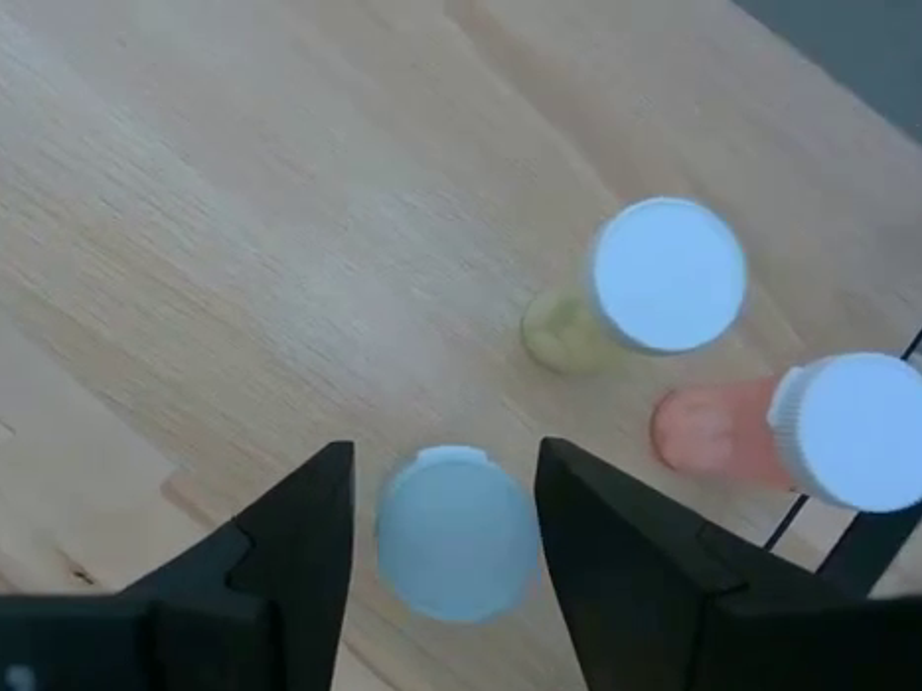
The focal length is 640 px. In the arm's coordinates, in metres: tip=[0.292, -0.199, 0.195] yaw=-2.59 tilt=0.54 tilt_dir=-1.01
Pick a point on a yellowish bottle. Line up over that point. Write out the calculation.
Yellowish bottle: at (646, 287)
Spot straight below the gripper: (452, 471)
Gap right in the image ≈ 0.031 m
Gap up in the image ≈ 0.030 m
Image right, in the arm's axes = (cos(yaw), sin(yaw)) = (cos(-2.59), sin(-2.59)) = (-0.852, -0.524)
Image up, in the arm's axes = (-sin(yaw), cos(yaw)) = (0.524, -0.852)
Move = gap right × image right + gap up × image up = 0.031 × (-0.852, -0.524) + 0.030 × (0.524, -0.852) = (-0.011, -0.042) m
New position = tip + move = (0.292, -0.199) + (-0.011, -0.042) = (0.281, -0.241) m
Distance to move = √((-0.011)² + (-0.042)²) = 0.043 m
Lined up before the move (within 0.02 m)? 0.043 ≥ 0.02, so no
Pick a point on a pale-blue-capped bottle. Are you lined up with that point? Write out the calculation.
Pale-blue-capped bottle: at (453, 532)
Spot straight below the gripper: (452, 471)
Gap right in the image ≈ -0.001 m
Gap up in the image ≈ -0.009 m
Image right, in the arm's axes = (cos(yaw), sin(yaw)) = (cos(-2.59), sin(-2.59)) = (-0.852, -0.524)
Image up, in the arm's axes = (-sin(yaw), cos(yaw)) = (0.524, -0.852)
Move = gap right × image right + gap up × image up = -0.001 × (-0.852, -0.524) + (-0.009) × (0.524, -0.852) = (-0.004, 0.008) m
New position = tip + move = (0.292, -0.199) + (-0.004, 0.008) = (0.288, -0.191) m
Distance to move = √((-0.004)² + 0.008²) = 0.009 m
Lined up (within 0.02 m)? 0.009 < 0.02, so yes
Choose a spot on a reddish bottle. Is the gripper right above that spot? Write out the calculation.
Reddish bottle: at (824, 429)
Spot straight below the gripper: (452, 471)
Gap right in the image ≈ 0.062 m
Gap up in the image ≈ 0.007 m
Image right, in the arm's axes = (cos(yaw), sin(yaw)) = (cos(-2.59), sin(-2.59)) = (-0.852, -0.524)
Image up, in the arm's axes = (-sin(yaw), cos(yaw)) = (0.524, -0.852)
Move = gap right × image right + gap up × image up = 0.062 × (-0.852, -0.524) + 0.007 × (0.524, -0.852) = (-0.049, -0.038) m
New position = tip + move = (0.292, -0.199) + (-0.049, -0.038) = (0.243, -0.237) m
Distance to move = √((-0.049)² + (-0.038)²) = 0.062 m
Lined up (within 0.02 m)? 0.062 ≥ 0.02, so no
